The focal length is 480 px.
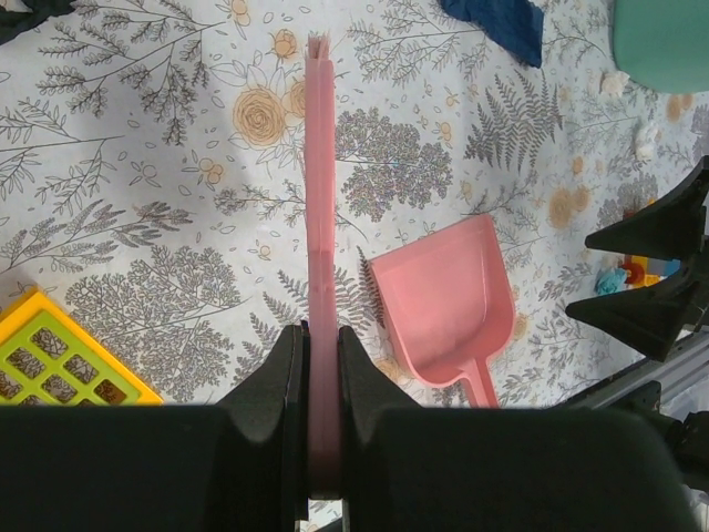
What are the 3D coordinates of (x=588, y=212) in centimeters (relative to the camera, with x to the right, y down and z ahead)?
(27.7, -6.4, 57.7)

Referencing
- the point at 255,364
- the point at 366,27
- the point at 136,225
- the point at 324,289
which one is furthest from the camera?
the point at 366,27

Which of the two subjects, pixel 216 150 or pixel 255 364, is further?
pixel 255 364

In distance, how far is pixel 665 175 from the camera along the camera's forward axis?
677mm

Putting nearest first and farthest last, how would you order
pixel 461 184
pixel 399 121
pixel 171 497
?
pixel 171 497, pixel 399 121, pixel 461 184

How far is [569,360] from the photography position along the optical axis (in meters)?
0.590

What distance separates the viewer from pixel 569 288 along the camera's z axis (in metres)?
0.572

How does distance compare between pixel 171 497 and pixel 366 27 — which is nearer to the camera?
pixel 171 497

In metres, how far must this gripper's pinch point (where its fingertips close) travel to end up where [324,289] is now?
0.015

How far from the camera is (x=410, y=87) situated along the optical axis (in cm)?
40.3

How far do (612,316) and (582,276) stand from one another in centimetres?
20.1

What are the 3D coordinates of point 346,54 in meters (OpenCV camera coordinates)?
(-0.007, -0.161, 0.364)

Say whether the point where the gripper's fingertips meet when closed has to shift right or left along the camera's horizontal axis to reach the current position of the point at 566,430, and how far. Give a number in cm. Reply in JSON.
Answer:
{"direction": "right", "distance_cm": 2.5}

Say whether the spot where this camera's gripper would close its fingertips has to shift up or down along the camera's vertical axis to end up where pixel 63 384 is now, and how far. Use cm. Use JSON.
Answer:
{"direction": "down", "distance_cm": 4.4}

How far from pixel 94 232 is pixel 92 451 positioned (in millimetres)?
283

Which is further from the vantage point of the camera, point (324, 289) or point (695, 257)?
point (695, 257)

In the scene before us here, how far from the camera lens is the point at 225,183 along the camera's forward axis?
32.0 cm

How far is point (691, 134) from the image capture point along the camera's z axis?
70.8cm

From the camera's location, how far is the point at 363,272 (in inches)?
15.58

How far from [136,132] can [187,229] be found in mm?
67

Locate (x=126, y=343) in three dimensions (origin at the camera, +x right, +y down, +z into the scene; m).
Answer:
(-0.145, 0.049, 0.295)

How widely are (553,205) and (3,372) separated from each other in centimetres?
51.5

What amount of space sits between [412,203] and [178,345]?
0.739 ft

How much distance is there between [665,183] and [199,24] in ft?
2.143

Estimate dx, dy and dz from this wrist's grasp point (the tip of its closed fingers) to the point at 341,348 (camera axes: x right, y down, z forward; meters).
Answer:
(0.007, 0.000, -0.031)

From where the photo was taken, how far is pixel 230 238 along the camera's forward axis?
1.072ft

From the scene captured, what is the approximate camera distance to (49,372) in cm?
24.1
